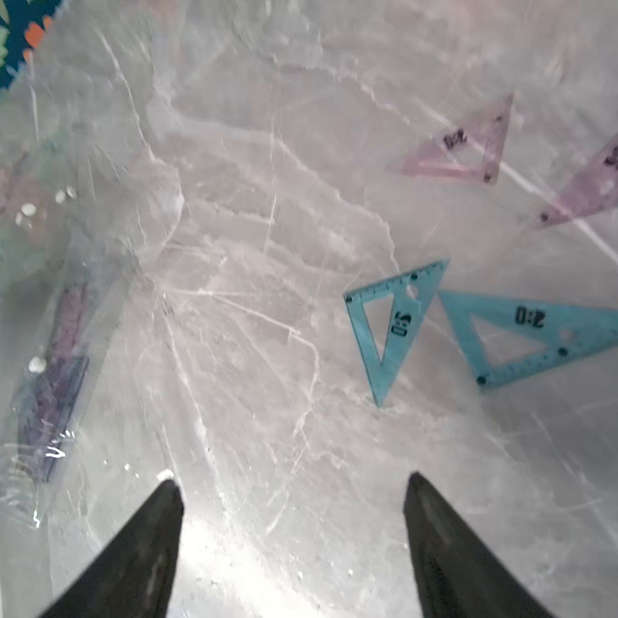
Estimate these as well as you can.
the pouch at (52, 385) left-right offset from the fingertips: left: 21.5 cm
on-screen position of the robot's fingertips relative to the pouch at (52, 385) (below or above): below
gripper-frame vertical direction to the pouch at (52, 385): down
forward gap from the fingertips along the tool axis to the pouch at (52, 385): 18.8 cm
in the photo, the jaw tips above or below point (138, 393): below
